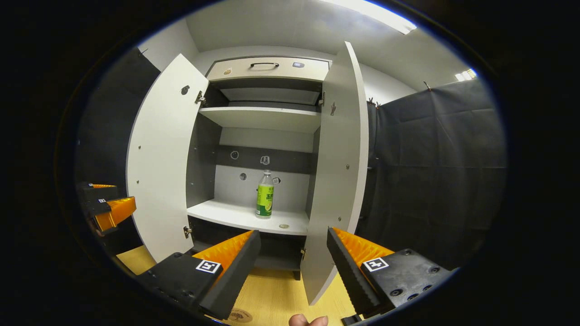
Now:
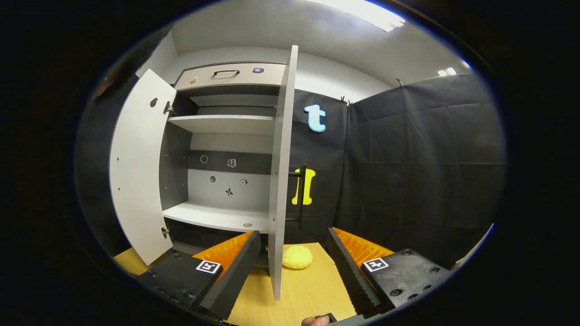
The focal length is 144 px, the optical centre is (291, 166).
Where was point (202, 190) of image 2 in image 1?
[231, 188]
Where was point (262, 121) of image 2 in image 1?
[304, 116]
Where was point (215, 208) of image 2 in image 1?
[245, 207]
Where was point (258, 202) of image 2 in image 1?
[294, 202]
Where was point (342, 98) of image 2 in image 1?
[371, 99]
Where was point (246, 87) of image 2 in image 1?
[286, 80]
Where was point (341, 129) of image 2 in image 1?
[371, 131]
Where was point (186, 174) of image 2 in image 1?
[213, 170]
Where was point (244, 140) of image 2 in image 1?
[279, 136]
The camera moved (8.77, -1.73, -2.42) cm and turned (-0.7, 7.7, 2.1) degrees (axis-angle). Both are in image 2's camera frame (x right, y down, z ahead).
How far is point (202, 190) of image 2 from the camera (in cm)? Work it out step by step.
Same point in image 1: (231, 188)
Lens distortion: too large to triangulate
Estimated depth ≈ 69.1 cm
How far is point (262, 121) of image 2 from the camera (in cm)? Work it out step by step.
Same point in image 1: (304, 116)
Lens distortion: too large to triangulate
Estimated depth ≈ 50.9 cm
